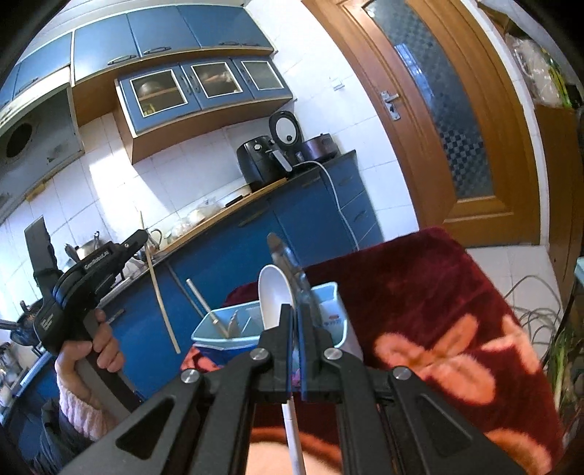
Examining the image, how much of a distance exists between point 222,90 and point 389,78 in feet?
3.016

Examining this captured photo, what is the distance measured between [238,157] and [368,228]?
0.911 m

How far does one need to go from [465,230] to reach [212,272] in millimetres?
1352

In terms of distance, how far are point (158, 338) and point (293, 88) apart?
1.641 metres

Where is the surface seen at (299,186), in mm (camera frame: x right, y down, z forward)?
(32, -310, 1012)

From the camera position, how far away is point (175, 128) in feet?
2.904

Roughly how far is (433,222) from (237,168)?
129.3 centimetres

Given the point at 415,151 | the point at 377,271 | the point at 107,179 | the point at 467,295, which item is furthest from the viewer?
the point at 415,151

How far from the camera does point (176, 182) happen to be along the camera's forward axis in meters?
1.104

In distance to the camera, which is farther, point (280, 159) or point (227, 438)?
point (280, 159)

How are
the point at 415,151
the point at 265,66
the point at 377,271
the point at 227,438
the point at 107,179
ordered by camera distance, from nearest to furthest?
the point at 227,438 → the point at 377,271 → the point at 107,179 → the point at 415,151 → the point at 265,66

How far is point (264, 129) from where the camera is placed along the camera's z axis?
58.29 inches

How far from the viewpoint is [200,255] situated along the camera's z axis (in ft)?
2.321

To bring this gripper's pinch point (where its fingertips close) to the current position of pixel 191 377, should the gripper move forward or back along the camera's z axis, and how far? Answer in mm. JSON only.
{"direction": "back", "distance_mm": 66}

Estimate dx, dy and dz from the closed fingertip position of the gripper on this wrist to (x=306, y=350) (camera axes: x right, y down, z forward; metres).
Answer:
(0.004, 0.002, -0.045)

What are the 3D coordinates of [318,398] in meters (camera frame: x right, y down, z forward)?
(0.009, 0.051, 0.067)

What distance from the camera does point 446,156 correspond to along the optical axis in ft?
3.034

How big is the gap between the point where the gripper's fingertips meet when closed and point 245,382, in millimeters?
67

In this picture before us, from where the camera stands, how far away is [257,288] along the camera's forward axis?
22.69 inches

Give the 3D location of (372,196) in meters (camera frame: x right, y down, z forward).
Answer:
(0.541, -0.388, 1.409)

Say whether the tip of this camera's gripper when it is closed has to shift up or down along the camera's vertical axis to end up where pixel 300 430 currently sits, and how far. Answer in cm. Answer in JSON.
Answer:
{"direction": "down", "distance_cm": 15.5}

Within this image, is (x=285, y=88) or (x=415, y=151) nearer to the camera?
(x=415, y=151)

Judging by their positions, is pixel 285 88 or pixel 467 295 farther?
pixel 285 88

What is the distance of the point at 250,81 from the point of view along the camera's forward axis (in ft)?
3.486

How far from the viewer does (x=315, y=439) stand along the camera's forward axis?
0.170 metres

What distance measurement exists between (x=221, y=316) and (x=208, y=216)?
0.820 metres

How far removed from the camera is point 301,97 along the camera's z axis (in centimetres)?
127.6
